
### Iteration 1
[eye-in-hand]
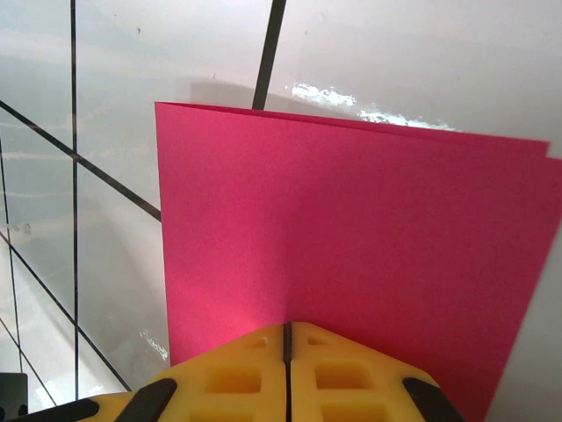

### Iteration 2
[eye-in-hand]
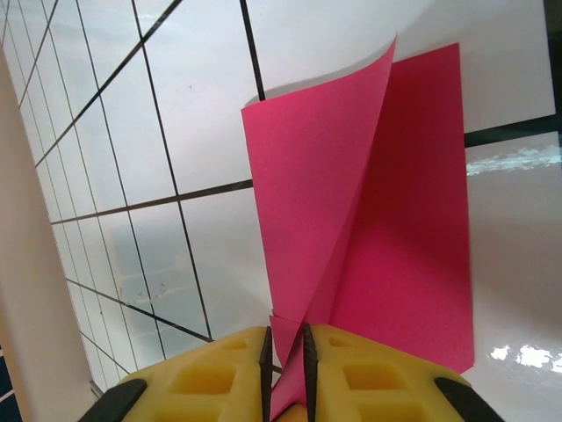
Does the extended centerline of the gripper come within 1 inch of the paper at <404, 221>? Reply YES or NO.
NO
